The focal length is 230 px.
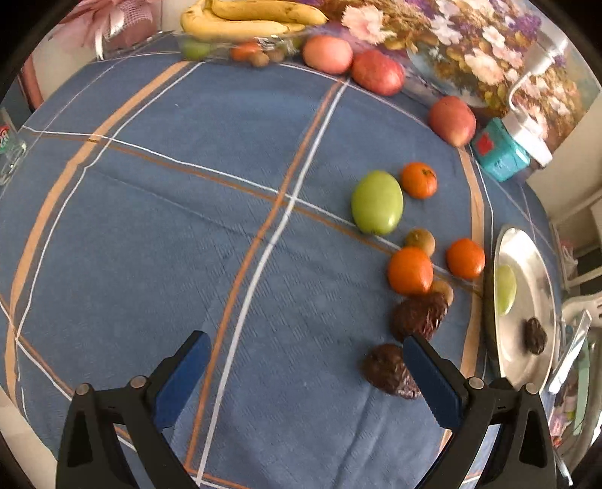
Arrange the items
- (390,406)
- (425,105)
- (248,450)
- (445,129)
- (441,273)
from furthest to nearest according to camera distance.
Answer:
(425,105)
(445,129)
(441,273)
(390,406)
(248,450)

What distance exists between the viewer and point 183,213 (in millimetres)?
146

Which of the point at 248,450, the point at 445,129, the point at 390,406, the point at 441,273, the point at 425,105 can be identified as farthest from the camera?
the point at 425,105

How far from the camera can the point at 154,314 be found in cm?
12.2

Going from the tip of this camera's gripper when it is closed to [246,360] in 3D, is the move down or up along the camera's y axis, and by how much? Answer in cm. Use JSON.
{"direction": "down", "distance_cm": 2.4}

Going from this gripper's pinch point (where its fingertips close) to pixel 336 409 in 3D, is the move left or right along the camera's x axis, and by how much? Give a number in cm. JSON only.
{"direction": "right", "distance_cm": 2.1}

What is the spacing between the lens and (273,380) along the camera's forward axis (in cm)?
12.9

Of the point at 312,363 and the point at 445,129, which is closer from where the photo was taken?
the point at 312,363

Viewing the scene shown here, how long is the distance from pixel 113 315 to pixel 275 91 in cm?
26.5

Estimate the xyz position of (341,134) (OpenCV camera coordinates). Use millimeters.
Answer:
(37, -131, 205)

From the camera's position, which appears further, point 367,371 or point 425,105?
point 425,105

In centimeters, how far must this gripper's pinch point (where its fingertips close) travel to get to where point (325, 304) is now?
2.7

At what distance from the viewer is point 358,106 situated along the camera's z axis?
9.02 inches

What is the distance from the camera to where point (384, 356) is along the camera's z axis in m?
0.13

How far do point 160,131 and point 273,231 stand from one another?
0.508ft

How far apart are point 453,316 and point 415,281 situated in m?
0.07

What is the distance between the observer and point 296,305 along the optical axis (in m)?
0.15

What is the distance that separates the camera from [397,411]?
0.454ft

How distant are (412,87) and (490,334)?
15.15 inches

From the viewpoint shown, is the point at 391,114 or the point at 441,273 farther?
the point at 391,114

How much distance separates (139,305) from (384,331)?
170 mm

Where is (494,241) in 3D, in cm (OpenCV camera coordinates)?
(24.1, -2.9, 21.8)

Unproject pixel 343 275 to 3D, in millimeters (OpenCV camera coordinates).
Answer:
(27, 8, 160)

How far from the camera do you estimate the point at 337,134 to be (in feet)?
0.67

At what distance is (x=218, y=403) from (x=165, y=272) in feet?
0.29

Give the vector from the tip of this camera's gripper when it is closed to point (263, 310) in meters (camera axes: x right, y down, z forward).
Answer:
(-0.026, -0.006, 0.010)

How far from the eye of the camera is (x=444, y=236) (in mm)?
197
